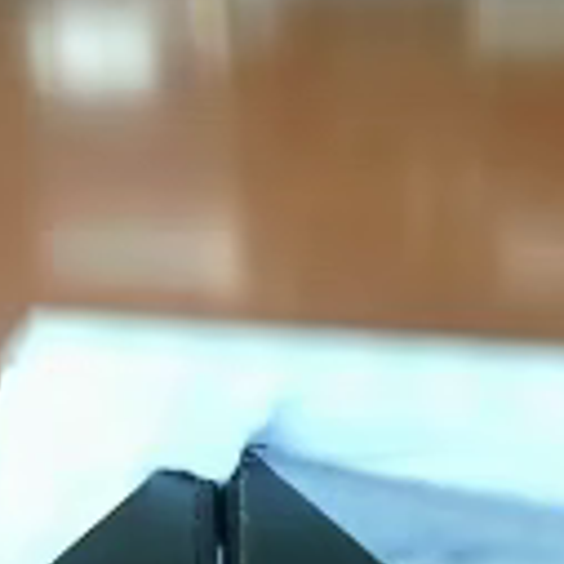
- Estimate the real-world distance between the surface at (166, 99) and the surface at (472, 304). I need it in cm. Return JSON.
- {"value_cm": 23.6}
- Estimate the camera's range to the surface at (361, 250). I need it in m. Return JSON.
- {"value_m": 0.464}
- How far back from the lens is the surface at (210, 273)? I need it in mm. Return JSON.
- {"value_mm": 454}
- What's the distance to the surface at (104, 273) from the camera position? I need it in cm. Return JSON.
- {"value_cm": 45.4}
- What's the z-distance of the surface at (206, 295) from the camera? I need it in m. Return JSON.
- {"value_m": 0.441}
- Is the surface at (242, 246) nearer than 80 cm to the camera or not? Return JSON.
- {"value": true}
